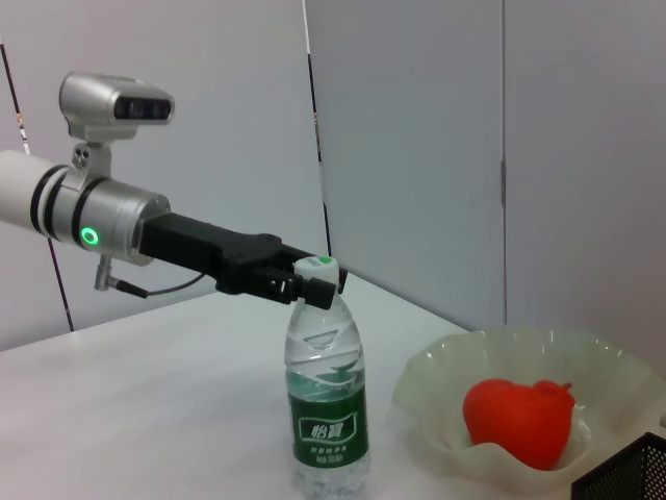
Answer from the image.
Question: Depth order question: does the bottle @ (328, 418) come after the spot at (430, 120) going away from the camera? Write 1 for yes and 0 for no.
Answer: 0

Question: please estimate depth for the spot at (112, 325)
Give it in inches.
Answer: Approximately 34.2in.

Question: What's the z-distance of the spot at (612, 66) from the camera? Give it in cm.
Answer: Approximately 51.8cm.

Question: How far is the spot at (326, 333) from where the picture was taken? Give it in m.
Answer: Approximately 0.447m.

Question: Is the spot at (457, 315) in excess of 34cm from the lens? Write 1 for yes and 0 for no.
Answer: 1

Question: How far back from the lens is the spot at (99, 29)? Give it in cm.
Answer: Approximately 80.5cm.

